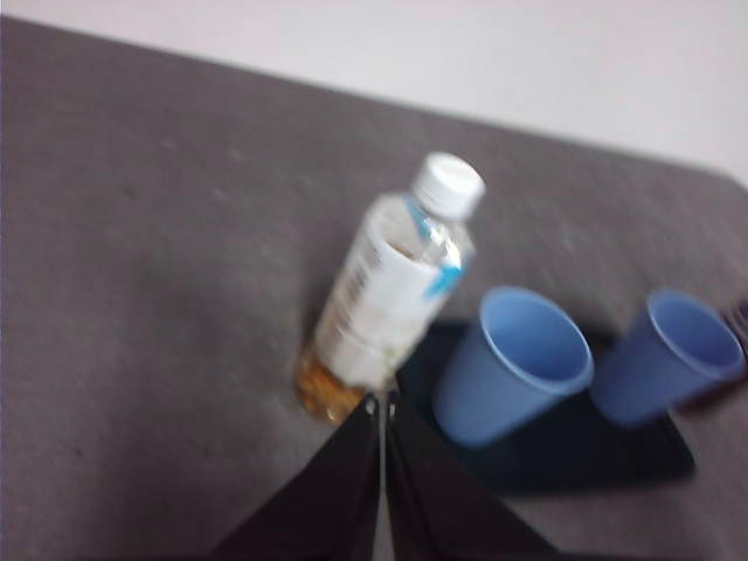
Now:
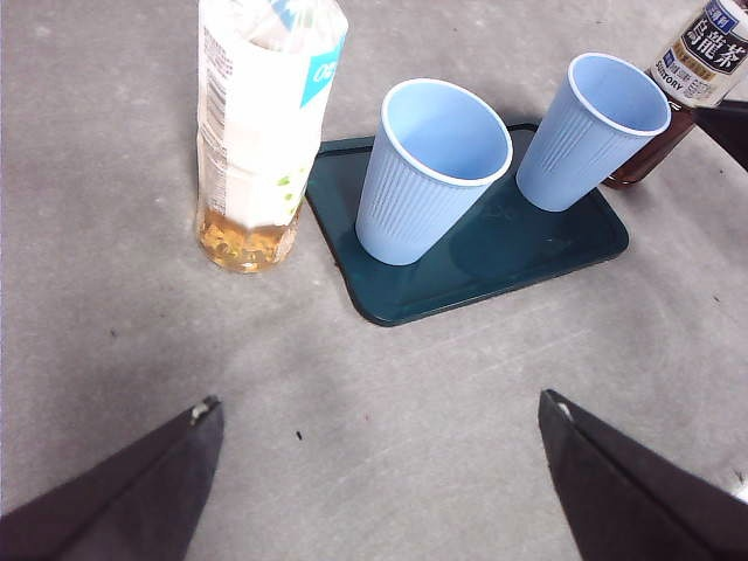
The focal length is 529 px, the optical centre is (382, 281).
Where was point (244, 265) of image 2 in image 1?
[328, 415]
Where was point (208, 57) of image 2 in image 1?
[360, 252]
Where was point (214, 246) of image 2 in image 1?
[309, 392]
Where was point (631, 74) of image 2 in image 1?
[707, 315]
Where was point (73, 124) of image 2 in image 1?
[221, 268]
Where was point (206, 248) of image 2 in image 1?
[301, 392]
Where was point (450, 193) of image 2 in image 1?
[529, 393]
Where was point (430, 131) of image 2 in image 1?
[516, 333]
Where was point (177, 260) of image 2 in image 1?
[274, 398]
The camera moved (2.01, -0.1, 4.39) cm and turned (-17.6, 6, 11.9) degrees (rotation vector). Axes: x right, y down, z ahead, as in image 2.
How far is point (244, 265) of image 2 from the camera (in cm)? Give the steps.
In image 1: (328, 415)
Lens distortion: small
Without the rotation = (328, 415) rotated by (17.6, -6, -11.9) degrees = (286, 265)
Disparity in x = 286 − 244 = 42 px
Pixels from centre = 286 − 382 = -96 px
Depth = (focal length × move right − pixels from centre × move ahead) / disparity = (529 × 2.01 − (-96) × 4.39) / 42 = (1063.29 − (-421.44)) / 42 = 1484.73 / 42 = 35.4 cm
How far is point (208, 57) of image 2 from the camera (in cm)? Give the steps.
In image 1: (360, 252)
Lens distortion: small
Without the rotation = (360, 252) rotated by (17.6, -6, -11.9) degrees = (277, 92)
Disparity in x = 277 − 208 = 69 px
Pixels from centre = 277 − 382 = -105 px
Depth = (focal length × move right − pixels from centre × move ahead) / disparity = (529 × 2.01 − (-105) × 4.39) / 69 = (1063.29 − (-460.95)) / 69 = 1524.24 / 69 = 22.1 cm
